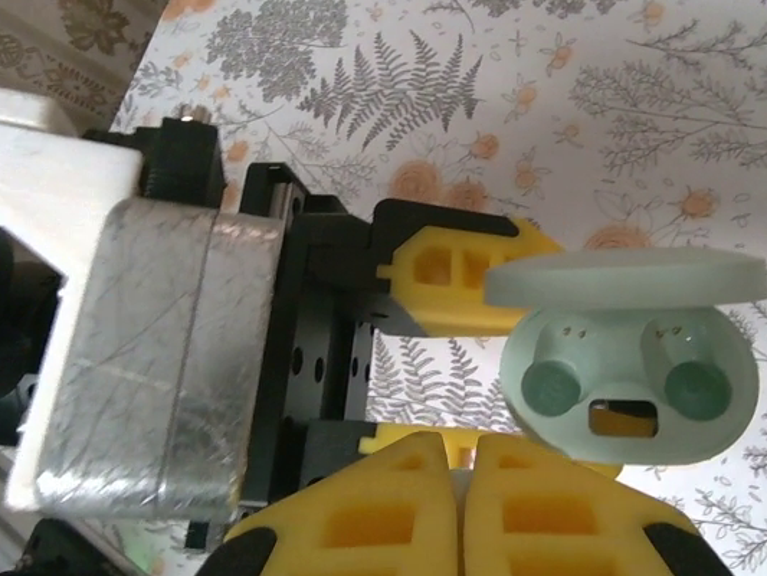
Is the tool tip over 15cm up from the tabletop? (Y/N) Y
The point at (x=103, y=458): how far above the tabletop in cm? 27.8
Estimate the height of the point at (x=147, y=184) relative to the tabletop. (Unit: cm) 27.4
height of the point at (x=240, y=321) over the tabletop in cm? 26.9
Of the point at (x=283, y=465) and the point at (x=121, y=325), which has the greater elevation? point at (x=121, y=325)
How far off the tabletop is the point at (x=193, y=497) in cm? 27.0
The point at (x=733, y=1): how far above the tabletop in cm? 0.0
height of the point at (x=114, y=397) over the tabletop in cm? 27.8
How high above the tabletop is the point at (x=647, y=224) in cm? 0.0
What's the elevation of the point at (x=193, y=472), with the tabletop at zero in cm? 27.1
